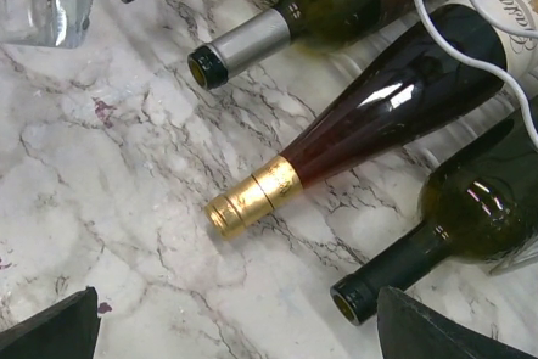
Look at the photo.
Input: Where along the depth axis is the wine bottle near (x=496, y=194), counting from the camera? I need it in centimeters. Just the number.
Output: 28.9
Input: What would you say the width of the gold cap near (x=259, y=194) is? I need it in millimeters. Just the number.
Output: 26
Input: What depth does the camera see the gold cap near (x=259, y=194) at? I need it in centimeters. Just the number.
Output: 30.9
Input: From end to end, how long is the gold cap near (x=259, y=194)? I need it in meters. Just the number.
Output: 0.063
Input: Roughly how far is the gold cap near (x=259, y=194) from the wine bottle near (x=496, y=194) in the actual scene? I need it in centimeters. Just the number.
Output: 14.5
